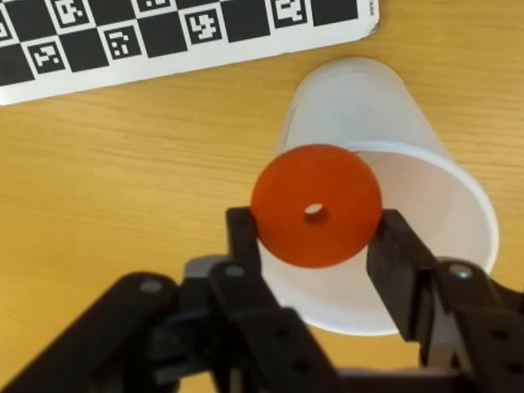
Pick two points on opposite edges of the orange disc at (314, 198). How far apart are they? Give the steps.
Actual size ≈ 3.6 cm
Opposite edges: (300, 147), (334, 265)
Size in the image = √((334 - 300)² + (265 - 147)²) = 123 px
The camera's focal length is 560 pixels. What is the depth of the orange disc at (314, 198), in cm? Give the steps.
Distance = focal length × actual size / size in the image = 560 × 3.6 / 123 = 16.4 cm
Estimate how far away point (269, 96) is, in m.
0.291
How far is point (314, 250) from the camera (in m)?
0.163
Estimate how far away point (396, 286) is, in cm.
14.7
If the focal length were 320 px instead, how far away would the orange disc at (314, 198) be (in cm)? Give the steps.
Distance = focal length × actual size / size in the image = 320 × 3.6 / 123 = 9.4 cm
